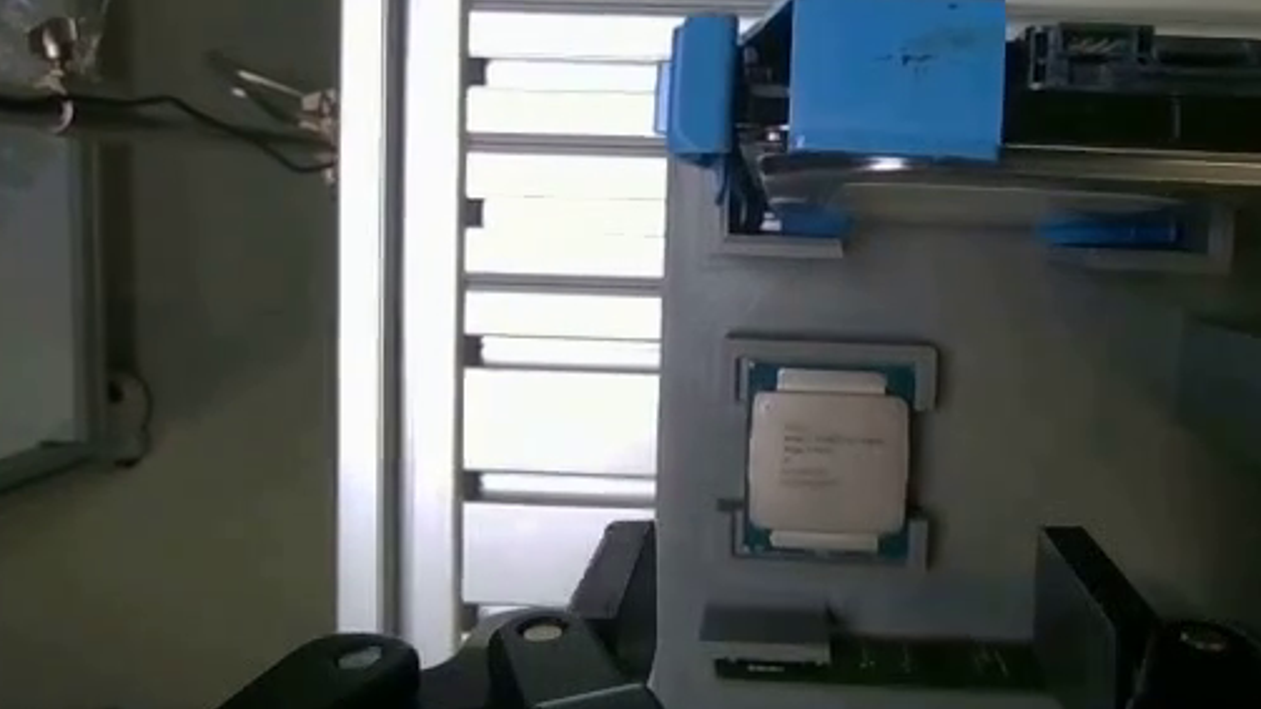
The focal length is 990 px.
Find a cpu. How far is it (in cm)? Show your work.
Location: (828, 457)
Opposite edges: (828, 377), (828, 549)
Span in the image = 549 - 377 = 172 px
True span ≈ 4.7 cm
Depth = focal length · true span / span in the image = 990 · 4.7 / 172 = 27.1 cm
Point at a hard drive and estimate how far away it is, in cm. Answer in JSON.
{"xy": [1164, 96], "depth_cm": 12.4}
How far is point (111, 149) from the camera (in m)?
1.092
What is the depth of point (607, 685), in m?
0.088
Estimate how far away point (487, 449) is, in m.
0.289
